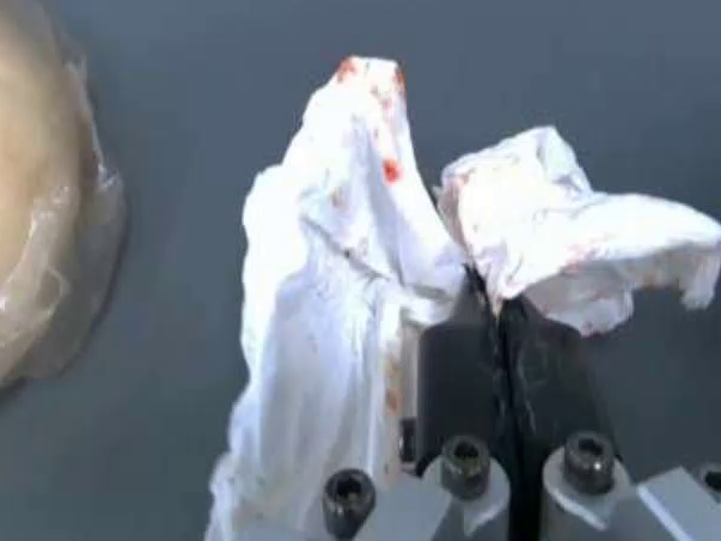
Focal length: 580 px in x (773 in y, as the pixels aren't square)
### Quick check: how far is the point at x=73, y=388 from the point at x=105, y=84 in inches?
About 3.1in.

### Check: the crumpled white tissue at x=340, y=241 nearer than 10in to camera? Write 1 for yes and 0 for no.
1

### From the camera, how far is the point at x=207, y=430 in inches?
About 5.7in.

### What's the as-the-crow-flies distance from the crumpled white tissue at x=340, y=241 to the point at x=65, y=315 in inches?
About 2.8in.

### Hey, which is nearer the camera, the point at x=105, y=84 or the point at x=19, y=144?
The point at x=19, y=144.

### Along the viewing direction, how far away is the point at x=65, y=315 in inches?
About 5.8in.

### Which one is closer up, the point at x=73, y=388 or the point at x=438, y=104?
The point at x=73, y=388.

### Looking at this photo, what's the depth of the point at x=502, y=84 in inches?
About 7.0in.

